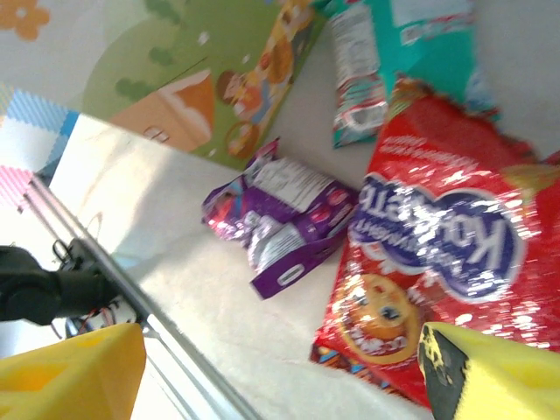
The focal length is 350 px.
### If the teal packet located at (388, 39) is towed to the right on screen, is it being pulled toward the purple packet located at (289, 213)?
no

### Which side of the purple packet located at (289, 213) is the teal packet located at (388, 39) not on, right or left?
left

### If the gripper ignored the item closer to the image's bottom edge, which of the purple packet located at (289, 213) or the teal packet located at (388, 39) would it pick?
the teal packet

